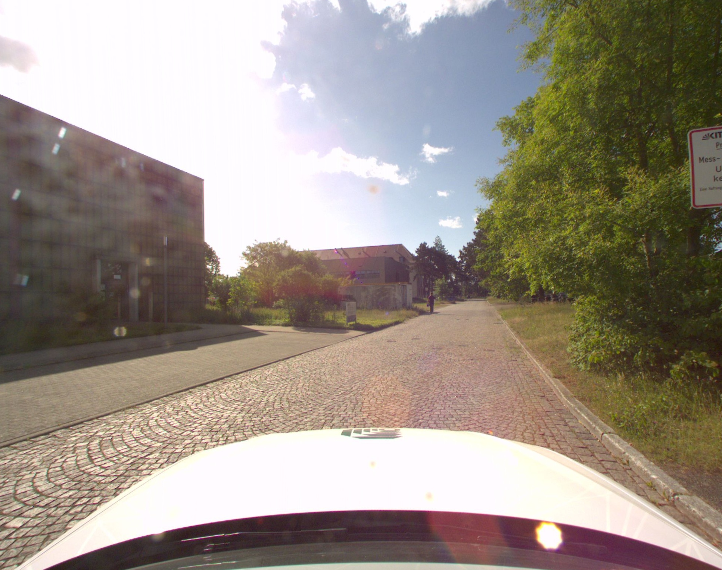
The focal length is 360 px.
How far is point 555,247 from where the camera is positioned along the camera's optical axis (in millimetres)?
6723

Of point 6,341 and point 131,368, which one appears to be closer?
point 131,368

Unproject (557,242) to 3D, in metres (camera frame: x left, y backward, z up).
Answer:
(-3.14, -5.74, 0.66)

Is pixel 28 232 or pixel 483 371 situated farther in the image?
pixel 28 232

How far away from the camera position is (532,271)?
7257 mm

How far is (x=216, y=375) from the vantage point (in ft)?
22.9

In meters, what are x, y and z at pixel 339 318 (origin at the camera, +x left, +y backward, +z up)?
(1.18, -20.16, -1.86)

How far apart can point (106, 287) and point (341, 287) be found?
18036 millimetres

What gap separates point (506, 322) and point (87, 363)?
17.1m

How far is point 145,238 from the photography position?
22502mm

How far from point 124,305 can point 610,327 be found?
77.3 feet

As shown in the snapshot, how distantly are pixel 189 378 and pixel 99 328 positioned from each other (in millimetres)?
11141

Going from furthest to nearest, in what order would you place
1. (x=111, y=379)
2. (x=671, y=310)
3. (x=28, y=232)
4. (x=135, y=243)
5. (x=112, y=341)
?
(x=135, y=243)
(x=28, y=232)
(x=112, y=341)
(x=111, y=379)
(x=671, y=310)

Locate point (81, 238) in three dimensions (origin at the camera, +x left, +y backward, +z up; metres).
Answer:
(14.40, -18.94, 2.34)

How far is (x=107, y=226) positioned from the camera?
20.3 metres

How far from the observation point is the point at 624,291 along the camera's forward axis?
20.6 ft

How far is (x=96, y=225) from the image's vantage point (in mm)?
19755

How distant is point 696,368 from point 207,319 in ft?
66.8

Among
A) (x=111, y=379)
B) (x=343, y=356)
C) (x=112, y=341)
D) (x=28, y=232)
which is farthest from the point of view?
(x=28, y=232)

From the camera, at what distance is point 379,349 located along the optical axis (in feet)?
33.2

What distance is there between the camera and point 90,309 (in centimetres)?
1589

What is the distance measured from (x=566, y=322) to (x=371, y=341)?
6170 mm

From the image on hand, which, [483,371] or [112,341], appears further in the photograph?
[112,341]
